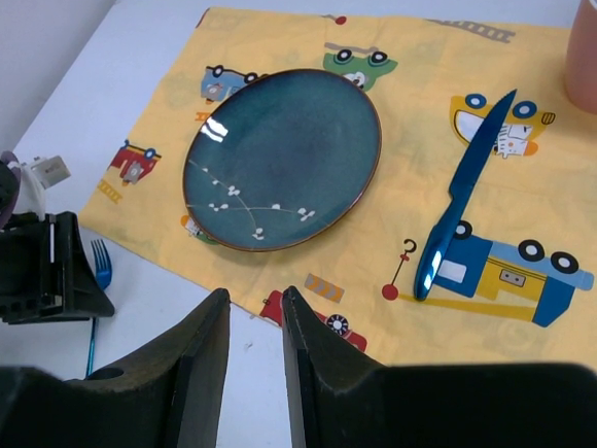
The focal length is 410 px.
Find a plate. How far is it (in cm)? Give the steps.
Pixel: (282, 160)
Edges: (196, 224), (366, 97)
Size in the image = √((366 − 196)² + (224 − 97)²) = 212 px
Real size ≈ 21.0 cm
Distance = focal length × real size / size in the image = 410 × 21.0 / 212 = 40.6 cm
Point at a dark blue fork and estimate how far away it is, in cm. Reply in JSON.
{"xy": [101, 257], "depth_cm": 48.1}
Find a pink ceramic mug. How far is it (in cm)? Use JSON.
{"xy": [582, 49], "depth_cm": 29.6}
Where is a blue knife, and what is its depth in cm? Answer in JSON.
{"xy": [479, 149], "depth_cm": 35.6}
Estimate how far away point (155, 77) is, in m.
0.578
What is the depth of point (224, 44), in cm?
54.7
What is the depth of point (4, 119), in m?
0.652
